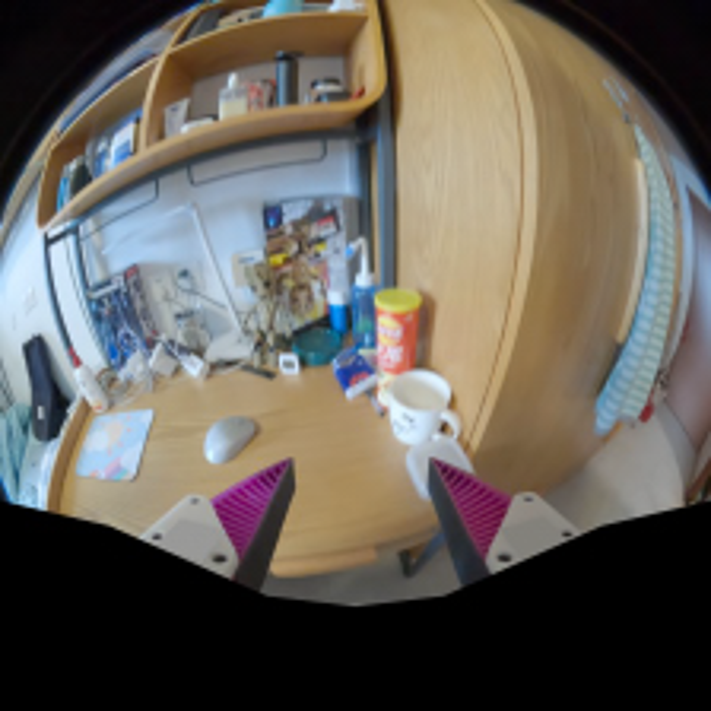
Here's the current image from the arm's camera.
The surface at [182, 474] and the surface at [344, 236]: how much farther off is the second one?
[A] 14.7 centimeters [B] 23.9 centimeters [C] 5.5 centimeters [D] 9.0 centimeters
B

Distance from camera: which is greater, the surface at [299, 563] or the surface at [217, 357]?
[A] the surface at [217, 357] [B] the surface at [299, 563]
A

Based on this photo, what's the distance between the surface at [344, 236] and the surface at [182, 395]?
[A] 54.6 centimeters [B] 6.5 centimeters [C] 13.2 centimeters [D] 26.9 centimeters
A

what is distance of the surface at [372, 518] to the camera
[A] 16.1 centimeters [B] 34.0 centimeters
B

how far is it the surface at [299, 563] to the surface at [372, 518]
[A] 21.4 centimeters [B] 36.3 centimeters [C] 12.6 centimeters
C

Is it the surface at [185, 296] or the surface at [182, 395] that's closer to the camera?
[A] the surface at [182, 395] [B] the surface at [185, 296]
A

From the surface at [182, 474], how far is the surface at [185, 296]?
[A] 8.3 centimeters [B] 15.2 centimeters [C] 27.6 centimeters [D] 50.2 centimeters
D

